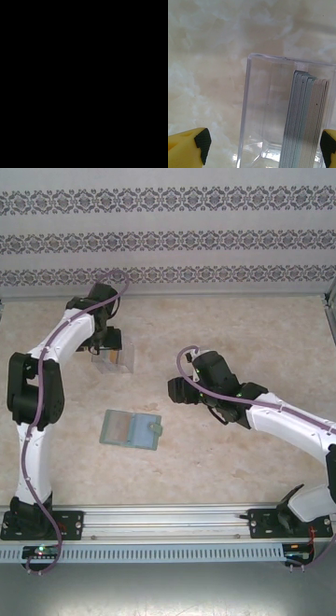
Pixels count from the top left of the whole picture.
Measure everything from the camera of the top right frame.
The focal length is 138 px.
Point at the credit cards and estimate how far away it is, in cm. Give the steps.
Pixel: (304, 119)
Opposite edges: (286, 118), (320, 124)
Apparent size = √((320 - 286)² + (124 - 118)²) = 35 px
Actual size ≈ 2.2 cm
Distance = focal length · actual size / apparent size = 138 · 2.2 / 35 = 8.7 cm
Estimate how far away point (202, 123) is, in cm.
17.5
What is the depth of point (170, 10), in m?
0.163
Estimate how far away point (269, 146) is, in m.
0.168
